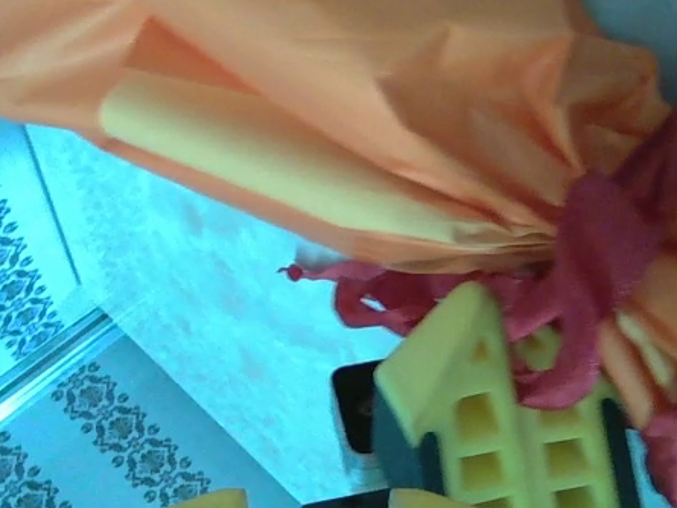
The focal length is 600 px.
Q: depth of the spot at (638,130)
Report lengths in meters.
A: 0.132 meters
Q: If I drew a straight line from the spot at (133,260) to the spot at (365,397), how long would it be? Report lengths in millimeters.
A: 345 millimeters
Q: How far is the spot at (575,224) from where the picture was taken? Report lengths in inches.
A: 4.8 inches
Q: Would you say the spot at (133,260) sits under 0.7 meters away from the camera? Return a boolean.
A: true
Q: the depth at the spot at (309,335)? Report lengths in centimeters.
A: 36.4 centimeters
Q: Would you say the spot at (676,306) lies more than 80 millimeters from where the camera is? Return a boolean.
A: true
